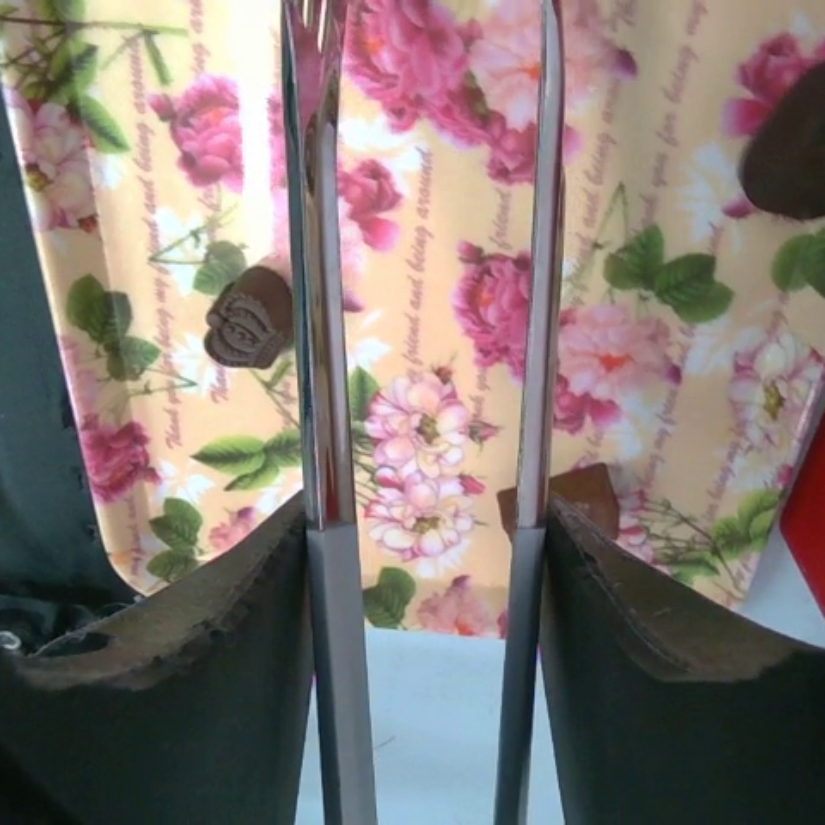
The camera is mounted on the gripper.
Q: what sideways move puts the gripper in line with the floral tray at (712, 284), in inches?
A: right 3.1 inches
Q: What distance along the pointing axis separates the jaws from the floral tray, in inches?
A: roughly 2.9 inches
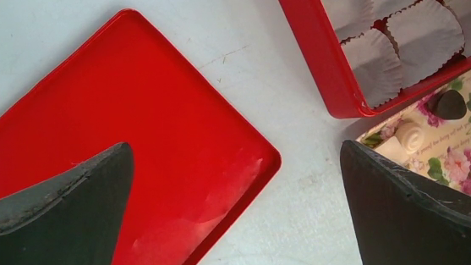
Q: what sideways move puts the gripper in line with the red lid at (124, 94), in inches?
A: left 3.9 inches
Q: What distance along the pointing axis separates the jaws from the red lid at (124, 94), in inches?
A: roughly 5.1 inches
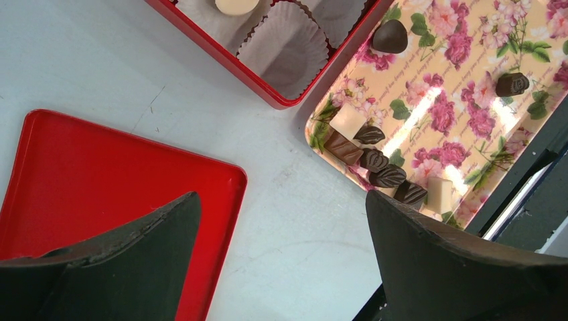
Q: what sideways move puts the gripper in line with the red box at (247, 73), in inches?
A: left 1.1 inches
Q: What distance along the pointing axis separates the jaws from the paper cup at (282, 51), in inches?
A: roughly 6.9 inches
